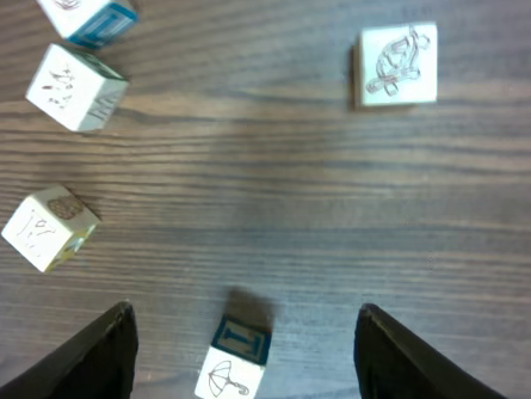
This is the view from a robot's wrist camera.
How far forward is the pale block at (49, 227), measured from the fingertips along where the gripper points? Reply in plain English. The along-axis distance from the fingertips to the pale block at (49, 227) works out to 9.5 centimeters.
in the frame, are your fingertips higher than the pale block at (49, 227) No.
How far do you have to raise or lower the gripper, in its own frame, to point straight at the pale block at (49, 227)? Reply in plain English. The up/down move of the end effector in its own frame that lines it up with the pale block at (49, 227) is 3.0 centimeters down.
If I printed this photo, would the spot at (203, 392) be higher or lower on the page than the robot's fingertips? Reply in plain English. The spot at (203, 392) is lower in the photo.
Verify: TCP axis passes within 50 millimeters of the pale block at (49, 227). no
